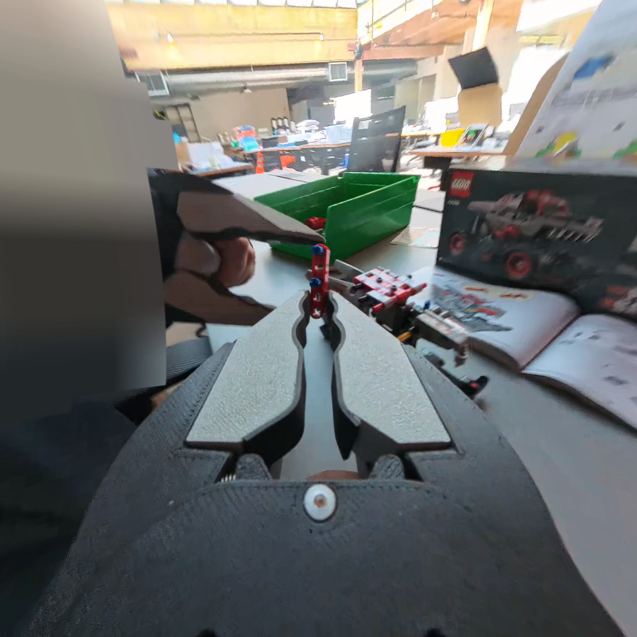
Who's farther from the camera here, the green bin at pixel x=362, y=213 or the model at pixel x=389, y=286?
The green bin.
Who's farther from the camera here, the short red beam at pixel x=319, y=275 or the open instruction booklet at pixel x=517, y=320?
The open instruction booklet.
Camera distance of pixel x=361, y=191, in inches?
26 in.
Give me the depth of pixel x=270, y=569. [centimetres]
4 cm.
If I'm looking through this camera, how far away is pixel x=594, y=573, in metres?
0.13 m.
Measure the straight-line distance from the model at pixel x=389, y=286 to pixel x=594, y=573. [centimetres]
19 cm.
